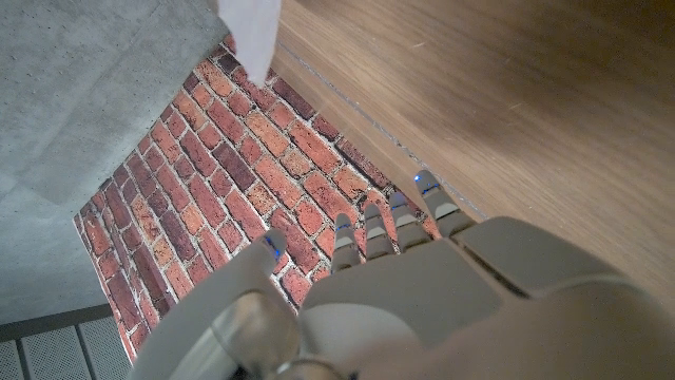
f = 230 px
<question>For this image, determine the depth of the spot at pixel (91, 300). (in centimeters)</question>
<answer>I'd estimate 129.3 cm.</answer>
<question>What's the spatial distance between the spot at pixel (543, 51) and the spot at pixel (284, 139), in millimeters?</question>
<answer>I get 663 mm.</answer>
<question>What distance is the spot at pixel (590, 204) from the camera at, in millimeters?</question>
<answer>Estimated at 141 mm.</answer>
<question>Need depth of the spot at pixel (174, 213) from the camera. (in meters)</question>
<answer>Close to 0.770 m.</answer>
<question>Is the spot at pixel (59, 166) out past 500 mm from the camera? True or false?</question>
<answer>true</answer>
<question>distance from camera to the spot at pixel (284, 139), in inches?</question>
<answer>Roughly 28.0 in.</answer>
